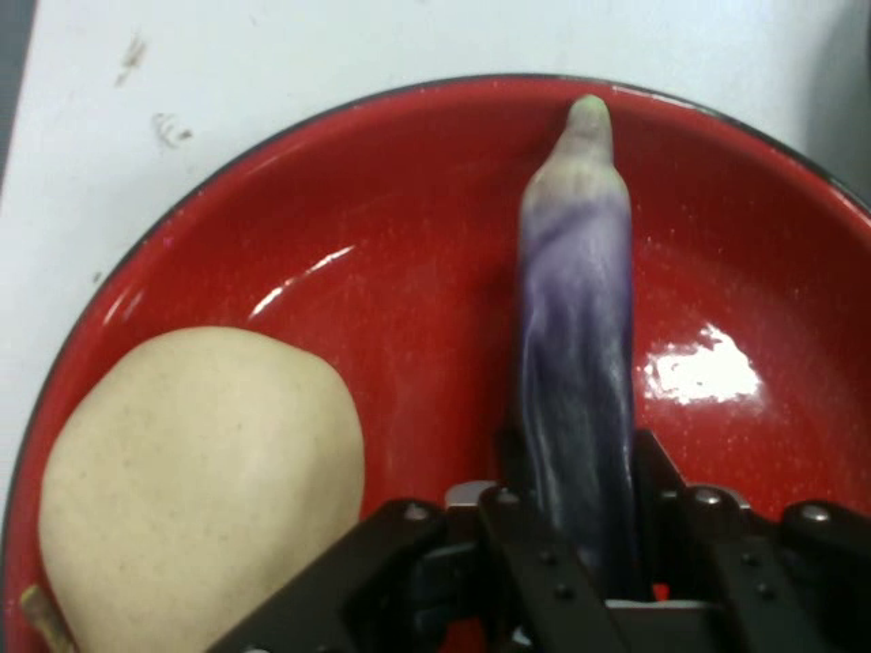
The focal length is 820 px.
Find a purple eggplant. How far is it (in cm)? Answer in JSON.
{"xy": [579, 328], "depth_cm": 17.4}
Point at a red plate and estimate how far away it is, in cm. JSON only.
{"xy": [410, 204], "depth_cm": 25.0}
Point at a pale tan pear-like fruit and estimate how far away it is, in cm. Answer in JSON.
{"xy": [206, 476], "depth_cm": 17.0}
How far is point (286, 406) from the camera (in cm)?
18.1
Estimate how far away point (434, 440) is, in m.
0.234
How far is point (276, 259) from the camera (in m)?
0.248
